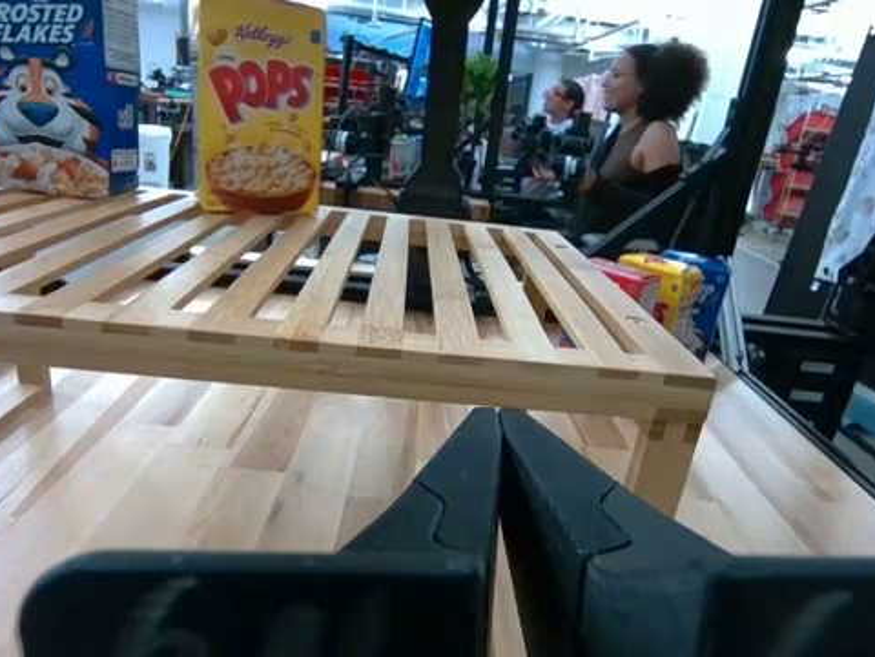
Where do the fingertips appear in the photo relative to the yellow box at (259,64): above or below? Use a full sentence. In the photo, the fingertips are below the yellow box at (259,64).
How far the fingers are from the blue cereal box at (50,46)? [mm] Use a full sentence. The gap between the jaw tips and the blue cereal box at (50,46) is about 361 mm.
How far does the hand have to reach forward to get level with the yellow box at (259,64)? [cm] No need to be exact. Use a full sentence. The forward offset of the yellow box at (259,64) from the gripper's fingertips along the tool axis is 27 cm.
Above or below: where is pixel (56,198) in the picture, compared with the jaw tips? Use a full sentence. In the picture, pixel (56,198) is above the jaw tips.
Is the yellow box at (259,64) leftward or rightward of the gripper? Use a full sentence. Measured against the claw, the yellow box at (259,64) lies left.
